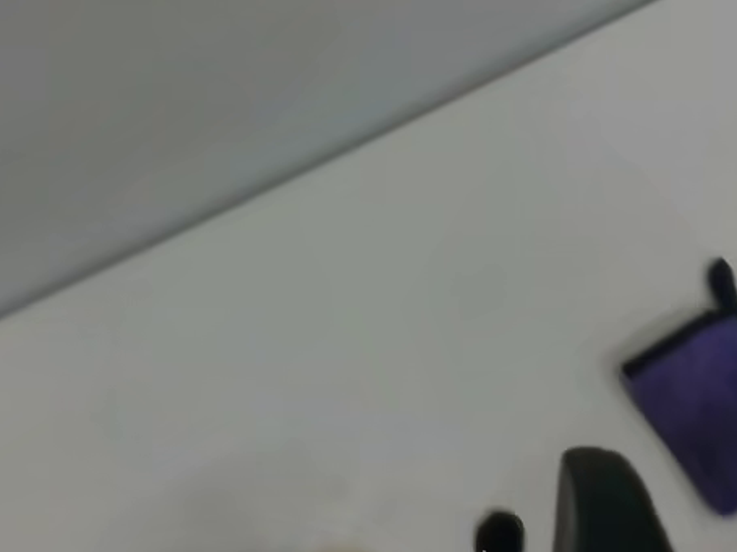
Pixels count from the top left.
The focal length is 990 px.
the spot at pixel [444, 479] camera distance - 0.629 m
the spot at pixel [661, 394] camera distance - 0.629 m
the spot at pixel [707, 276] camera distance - 0.690 m
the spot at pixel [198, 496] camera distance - 0.615 m
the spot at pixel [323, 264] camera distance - 0.673 m
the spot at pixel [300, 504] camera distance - 0.617 m
